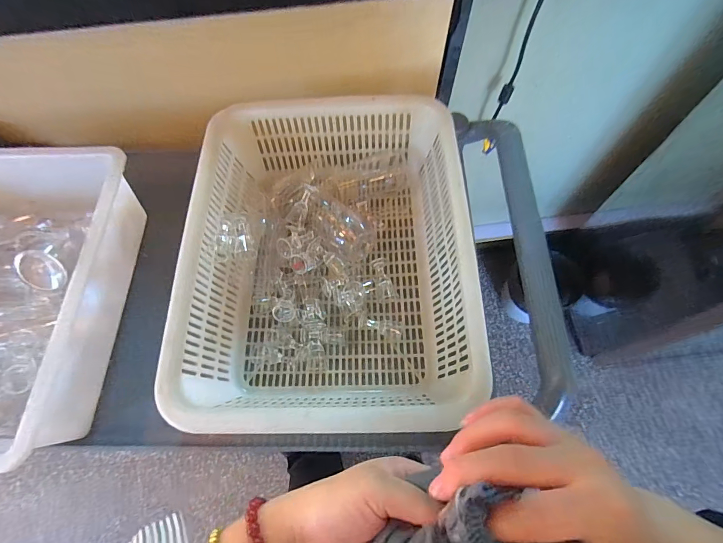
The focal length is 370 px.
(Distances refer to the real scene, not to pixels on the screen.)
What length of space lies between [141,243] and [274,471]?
3.065ft

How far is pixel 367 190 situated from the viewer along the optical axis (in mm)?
621

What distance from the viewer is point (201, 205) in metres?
0.477

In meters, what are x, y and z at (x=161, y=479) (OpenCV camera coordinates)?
(-0.657, 0.681, 1.205)

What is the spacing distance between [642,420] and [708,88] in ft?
3.202

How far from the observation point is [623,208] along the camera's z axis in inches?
43.31

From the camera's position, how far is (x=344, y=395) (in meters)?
0.464

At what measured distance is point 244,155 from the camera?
59.0 cm

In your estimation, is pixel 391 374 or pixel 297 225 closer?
pixel 391 374

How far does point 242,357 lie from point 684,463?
4.673ft

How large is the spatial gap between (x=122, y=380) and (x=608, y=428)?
54.20 inches

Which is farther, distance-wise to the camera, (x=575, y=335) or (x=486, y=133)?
(x=575, y=335)

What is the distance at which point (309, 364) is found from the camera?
0.499 m

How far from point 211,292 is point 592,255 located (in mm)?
1206

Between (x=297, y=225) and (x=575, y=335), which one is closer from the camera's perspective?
(x=297, y=225)

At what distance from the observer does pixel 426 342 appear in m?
0.502

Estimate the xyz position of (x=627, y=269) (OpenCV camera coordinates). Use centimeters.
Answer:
(83.9, -0.6, 115.6)

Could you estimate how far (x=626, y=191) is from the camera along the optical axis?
1069mm

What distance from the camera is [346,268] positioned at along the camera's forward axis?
54.8cm

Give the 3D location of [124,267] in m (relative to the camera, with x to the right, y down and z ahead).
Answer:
(-0.354, -0.006, 0.548)

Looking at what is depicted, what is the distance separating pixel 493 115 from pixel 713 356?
1207mm

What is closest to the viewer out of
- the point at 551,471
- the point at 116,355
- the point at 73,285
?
the point at 551,471

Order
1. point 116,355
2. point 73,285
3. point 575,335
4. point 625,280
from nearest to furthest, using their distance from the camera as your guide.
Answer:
point 73,285 → point 116,355 → point 625,280 → point 575,335
